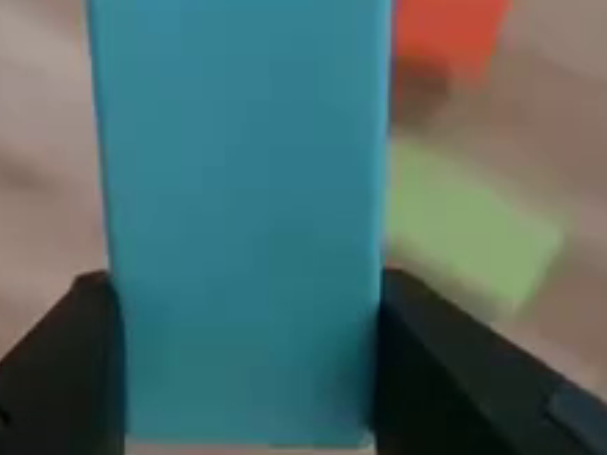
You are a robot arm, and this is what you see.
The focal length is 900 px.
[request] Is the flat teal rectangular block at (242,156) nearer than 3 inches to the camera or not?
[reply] No
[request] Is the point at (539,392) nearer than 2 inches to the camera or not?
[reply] No
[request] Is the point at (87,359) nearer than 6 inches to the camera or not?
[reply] Yes
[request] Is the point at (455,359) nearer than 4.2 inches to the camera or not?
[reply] Yes
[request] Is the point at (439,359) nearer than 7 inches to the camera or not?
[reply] Yes
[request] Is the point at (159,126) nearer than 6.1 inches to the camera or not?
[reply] Yes
